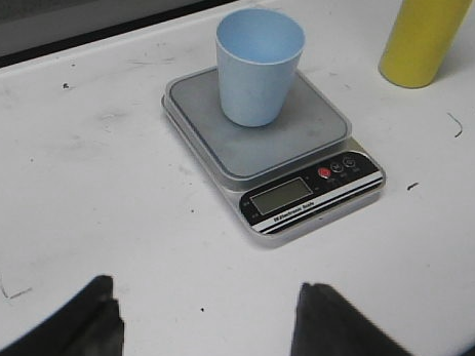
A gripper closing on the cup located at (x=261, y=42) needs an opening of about 6.5 cm.
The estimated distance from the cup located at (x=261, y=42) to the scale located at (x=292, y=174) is 12.3 cm.
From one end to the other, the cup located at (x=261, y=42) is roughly 10.0 cm.
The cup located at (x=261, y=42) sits 45.5 cm from the camera.
